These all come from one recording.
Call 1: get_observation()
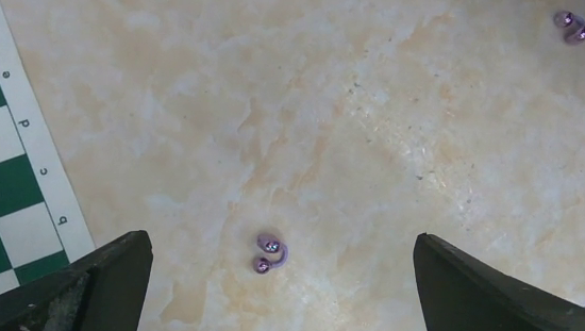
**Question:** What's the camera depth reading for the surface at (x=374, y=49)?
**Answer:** 37.0 cm.

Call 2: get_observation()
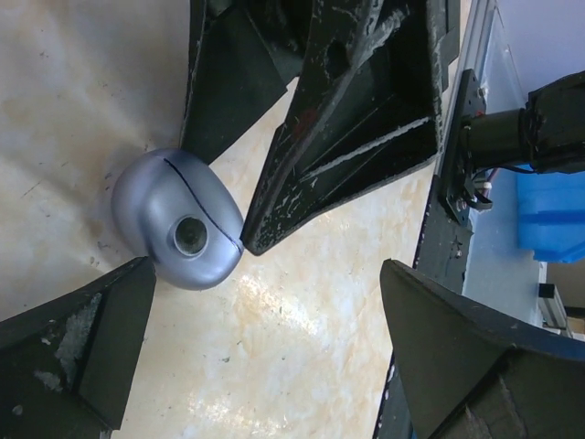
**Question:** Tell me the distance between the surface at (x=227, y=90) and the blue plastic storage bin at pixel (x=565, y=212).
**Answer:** 64.4 cm.

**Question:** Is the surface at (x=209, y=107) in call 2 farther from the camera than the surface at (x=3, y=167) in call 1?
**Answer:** No.

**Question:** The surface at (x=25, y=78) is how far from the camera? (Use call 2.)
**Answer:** 13.4 cm.

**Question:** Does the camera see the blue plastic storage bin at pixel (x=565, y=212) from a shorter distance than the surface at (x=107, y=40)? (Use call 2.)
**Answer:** No.

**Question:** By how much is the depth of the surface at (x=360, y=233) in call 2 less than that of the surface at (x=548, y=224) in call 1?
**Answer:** 7.4 cm.

